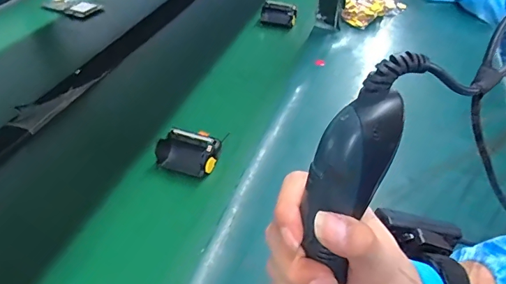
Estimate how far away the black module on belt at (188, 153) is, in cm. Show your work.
Edges: (156, 144), (217, 160)
True span: about 8.0 cm
Apparent span = sqrt((217 - 156)^2 + (160 - 144)^2) = 63 px
Focal length: about 410 px
Depth = focal length * true span / apparent span = 410 * 8.0 / 63 = 52.1 cm
